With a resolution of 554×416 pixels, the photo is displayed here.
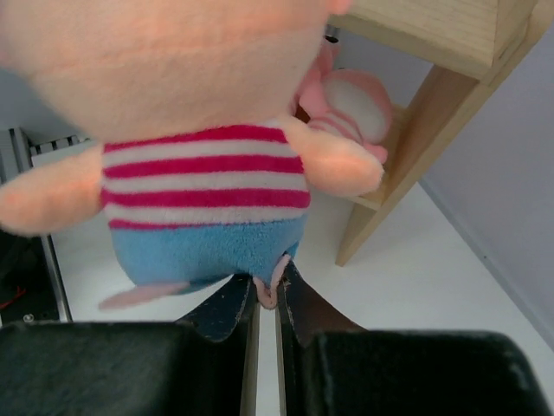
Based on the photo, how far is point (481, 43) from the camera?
0.862 feet

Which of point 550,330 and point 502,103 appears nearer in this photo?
point 502,103

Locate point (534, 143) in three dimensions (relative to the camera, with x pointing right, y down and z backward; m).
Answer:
(0.408, -0.107, -0.531)

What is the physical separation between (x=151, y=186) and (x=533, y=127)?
620mm

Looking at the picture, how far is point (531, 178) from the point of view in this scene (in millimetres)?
553

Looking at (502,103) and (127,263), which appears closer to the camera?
(127,263)

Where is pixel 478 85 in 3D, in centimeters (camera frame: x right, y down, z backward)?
(16.0, -10.0, -26.6)

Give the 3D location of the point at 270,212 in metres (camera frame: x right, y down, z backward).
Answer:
(-0.002, 0.001, -0.108)

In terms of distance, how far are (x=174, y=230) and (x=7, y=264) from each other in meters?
0.470

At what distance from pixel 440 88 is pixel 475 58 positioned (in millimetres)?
124

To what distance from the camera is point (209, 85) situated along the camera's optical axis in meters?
0.098

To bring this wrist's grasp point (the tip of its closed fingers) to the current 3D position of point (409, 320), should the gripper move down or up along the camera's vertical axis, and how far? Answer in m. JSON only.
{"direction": "down", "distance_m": 0.170}

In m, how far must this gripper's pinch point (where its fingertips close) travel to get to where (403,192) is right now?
0.295

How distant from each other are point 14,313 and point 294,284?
578 mm

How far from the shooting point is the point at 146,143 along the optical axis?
10.8 centimetres

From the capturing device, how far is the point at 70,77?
9.3cm

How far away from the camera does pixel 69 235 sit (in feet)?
1.903

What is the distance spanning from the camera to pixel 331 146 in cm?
11.8

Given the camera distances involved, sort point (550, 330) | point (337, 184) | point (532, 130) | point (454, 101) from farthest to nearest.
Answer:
1. point (550, 330)
2. point (532, 130)
3. point (454, 101)
4. point (337, 184)

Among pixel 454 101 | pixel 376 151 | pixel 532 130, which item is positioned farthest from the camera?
pixel 532 130

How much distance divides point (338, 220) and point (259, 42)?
58.9 cm

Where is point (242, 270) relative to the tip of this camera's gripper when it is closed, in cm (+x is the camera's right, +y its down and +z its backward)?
(-0.7, -0.1, 4.1)

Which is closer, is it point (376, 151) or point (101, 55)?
point (101, 55)

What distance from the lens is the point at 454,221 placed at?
70.7 cm

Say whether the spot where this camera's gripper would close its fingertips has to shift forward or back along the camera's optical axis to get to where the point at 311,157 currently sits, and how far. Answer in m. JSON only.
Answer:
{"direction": "back", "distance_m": 0.031}

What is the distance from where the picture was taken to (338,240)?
2.117ft

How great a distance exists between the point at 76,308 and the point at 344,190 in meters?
0.547
